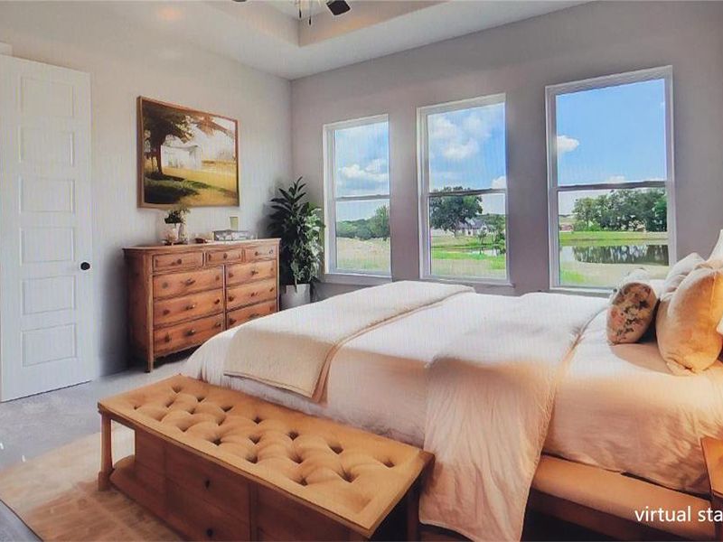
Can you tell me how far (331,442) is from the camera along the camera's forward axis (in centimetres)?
167

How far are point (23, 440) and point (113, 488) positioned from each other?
0.95m

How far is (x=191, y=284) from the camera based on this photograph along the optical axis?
13.3ft

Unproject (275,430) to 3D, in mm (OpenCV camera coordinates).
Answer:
(-336, 619, 1745)

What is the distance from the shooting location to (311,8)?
4354 millimetres

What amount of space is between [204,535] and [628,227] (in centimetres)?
385

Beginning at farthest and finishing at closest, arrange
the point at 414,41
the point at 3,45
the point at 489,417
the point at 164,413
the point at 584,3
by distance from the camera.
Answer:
the point at 414,41 → the point at 584,3 → the point at 3,45 → the point at 164,413 → the point at 489,417

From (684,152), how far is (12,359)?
5.29 meters

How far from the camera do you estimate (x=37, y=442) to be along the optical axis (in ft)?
8.34

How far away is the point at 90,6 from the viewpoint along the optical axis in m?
3.66

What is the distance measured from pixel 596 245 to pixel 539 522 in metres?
2.85

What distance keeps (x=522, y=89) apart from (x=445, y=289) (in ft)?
7.29

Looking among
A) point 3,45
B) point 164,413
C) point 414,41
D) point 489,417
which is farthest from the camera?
point 414,41

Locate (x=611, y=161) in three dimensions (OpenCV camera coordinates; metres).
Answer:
(2.13, -0.94, 3.90)

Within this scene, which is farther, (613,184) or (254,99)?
(254,99)

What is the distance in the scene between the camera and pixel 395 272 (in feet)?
16.5

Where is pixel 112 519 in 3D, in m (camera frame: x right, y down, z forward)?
(-1.03, 1.02, 1.84)

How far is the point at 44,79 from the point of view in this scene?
332cm

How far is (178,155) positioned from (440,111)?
2.68 m

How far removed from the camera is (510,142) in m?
4.28

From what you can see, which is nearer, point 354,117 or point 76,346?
point 76,346

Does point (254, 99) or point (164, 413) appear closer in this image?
point (164, 413)

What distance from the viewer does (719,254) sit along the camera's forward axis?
2351 millimetres
